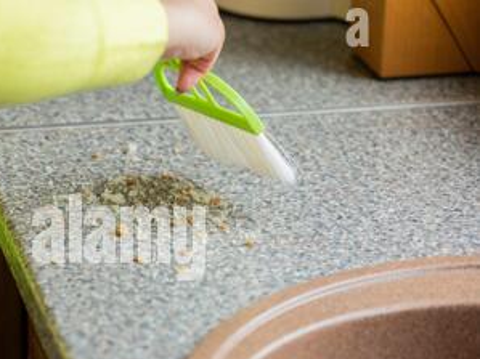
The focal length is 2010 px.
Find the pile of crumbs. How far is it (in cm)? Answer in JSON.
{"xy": [159, 196], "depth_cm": 228.1}
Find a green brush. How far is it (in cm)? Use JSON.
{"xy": [225, 124], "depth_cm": 223.4}
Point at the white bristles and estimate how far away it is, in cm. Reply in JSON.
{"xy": [236, 146], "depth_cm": 225.4}
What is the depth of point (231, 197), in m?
2.28
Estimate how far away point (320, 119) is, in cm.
253.9
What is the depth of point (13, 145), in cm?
245.5
